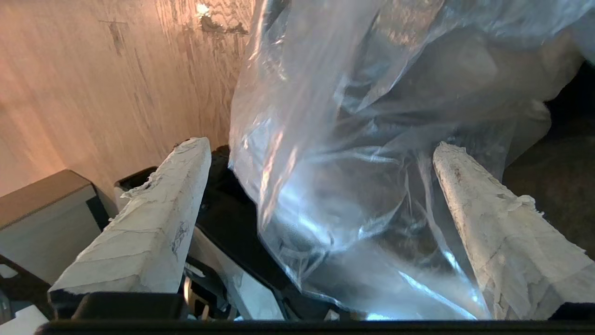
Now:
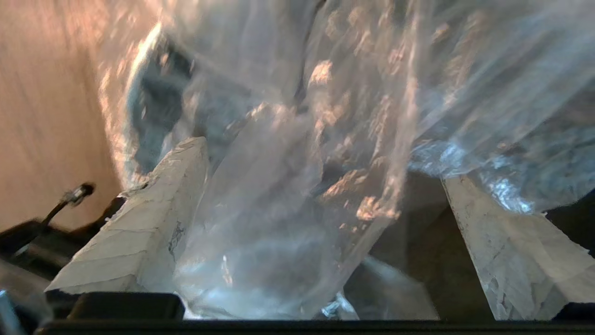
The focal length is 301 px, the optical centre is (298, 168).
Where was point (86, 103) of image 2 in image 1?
[187, 71]
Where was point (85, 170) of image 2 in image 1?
[185, 132]
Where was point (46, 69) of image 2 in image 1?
[157, 42]
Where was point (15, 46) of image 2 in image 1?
[135, 25]
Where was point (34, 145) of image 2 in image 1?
[147, 112]
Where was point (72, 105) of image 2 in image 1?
[177, 73]
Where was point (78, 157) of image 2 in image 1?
[180, 121]
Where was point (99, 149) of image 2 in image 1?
[197, 112]
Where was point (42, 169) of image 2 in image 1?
[152, 132]
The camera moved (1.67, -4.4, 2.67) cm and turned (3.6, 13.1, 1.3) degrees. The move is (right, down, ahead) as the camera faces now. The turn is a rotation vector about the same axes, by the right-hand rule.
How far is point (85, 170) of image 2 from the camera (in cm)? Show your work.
In image 1: (185, 132)
Lens distortion: small
Without the rotation = (185, 132) rotated by (-3.6, -13.1, -1.3) degrees = (98, 152)
Disparity in y = 152 − 170 = -18 px
Pixels from centre = 152 − 168 = -16 px
Depth = (focal length × move down − pixels from centre × move ahead) / disparity = (301 × (-4.4) − (-16) × 2.67) / (-18) = (-1324.4 − (-42.72)) / (-18) = -1281.68 / (-18) = 71.2 cm
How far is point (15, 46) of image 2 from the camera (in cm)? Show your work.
In image 1: (135, 25)
Lens distortion: small
Without the rotation = (135, 25) rotated by (-3.6, -13.1, -1.3) degrees = (35, 30)
Disparity in x = 35 − 15 = 20 px
Pixels from centre = 35 − 298 = -263 px
Depth = (focal length × move right − pixels from centre × move ahead) / disparity = (301 × 1.67 − (-263) × 2.67) / 20 = (502.67 − (-702.21)) / 20 = 1204.88 / 20 = 60.2 cm
